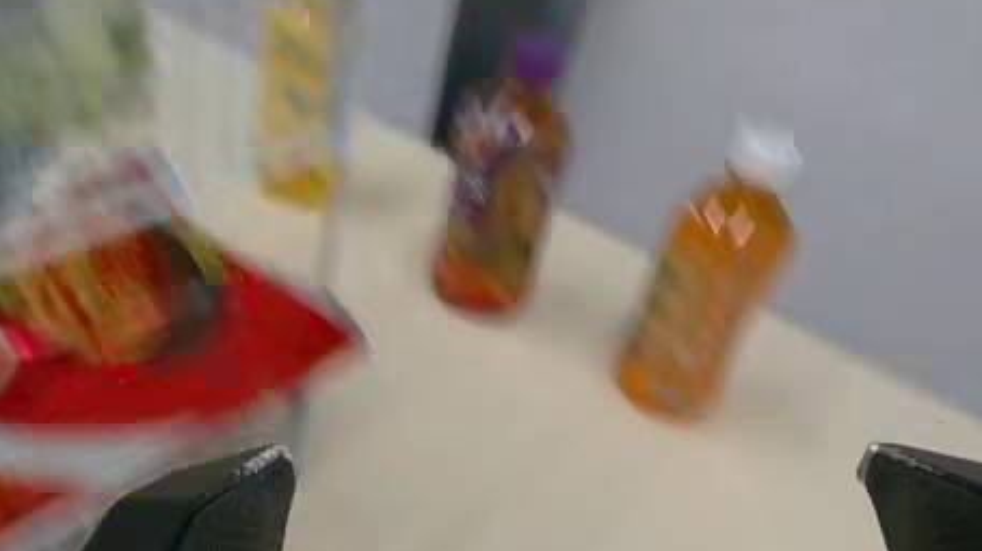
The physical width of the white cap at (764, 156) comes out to 1.4 in.
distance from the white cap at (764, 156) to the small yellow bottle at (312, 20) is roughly 10.3 in
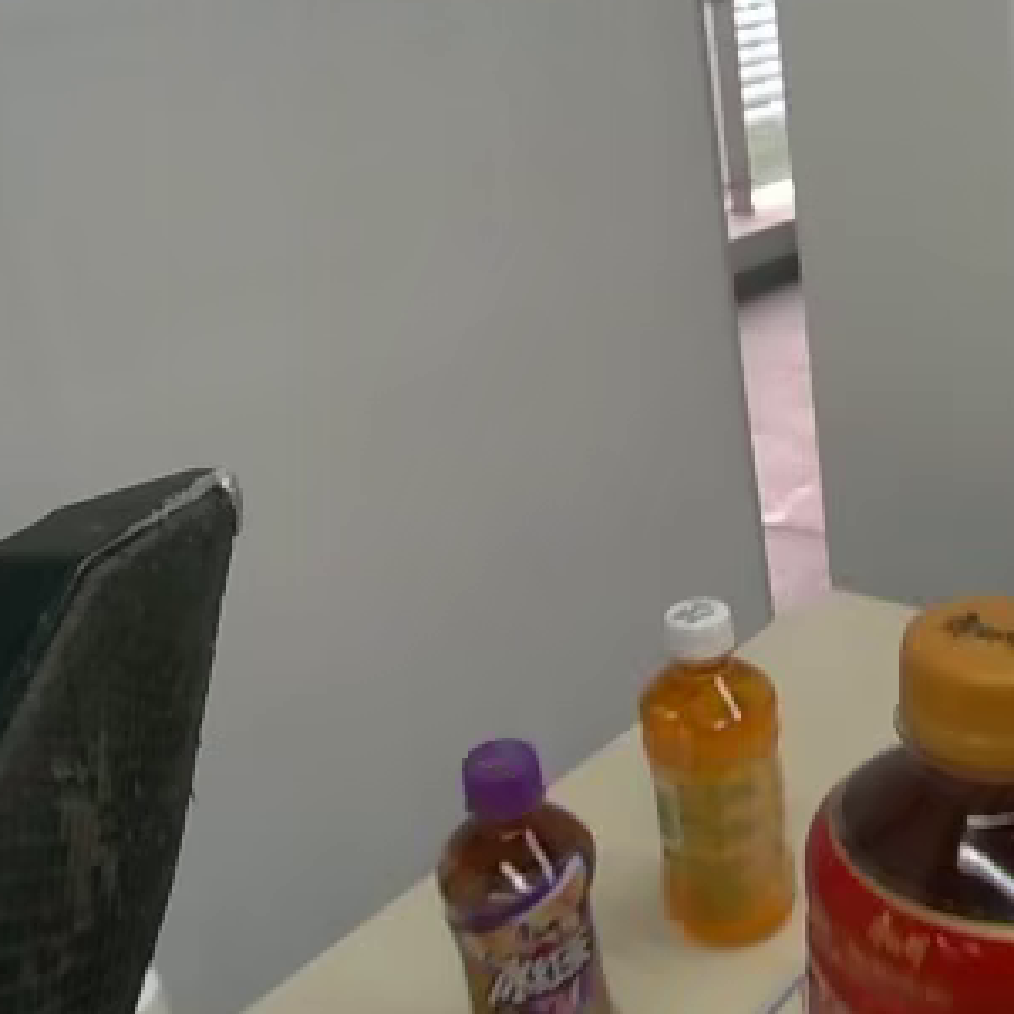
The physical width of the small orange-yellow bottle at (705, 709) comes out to 2.0 in.
